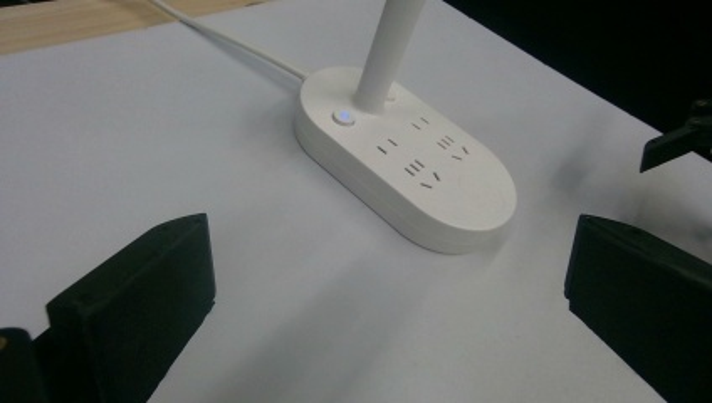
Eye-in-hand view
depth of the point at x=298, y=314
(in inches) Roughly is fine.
Roughly 8 inches.
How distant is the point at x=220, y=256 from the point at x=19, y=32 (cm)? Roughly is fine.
Roughly 27 centimetres.
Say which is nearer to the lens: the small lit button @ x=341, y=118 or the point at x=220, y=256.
The point at x=220, y=256.
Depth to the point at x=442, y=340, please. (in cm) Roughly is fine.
Roughly 21 centimetres.
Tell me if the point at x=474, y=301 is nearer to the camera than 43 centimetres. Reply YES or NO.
YES.
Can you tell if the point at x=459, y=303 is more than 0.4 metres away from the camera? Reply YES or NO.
NO.
